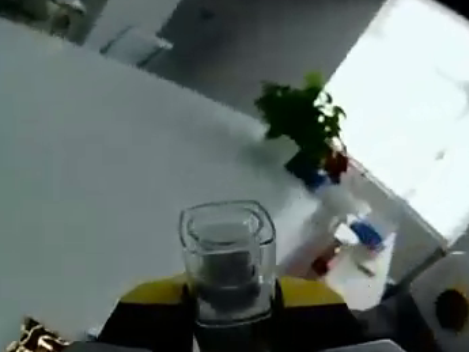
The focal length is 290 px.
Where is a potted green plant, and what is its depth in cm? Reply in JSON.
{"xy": [301, 114], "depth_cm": 100.9}
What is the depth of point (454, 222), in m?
1.766
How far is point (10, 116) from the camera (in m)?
0.358
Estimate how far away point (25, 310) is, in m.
0.170
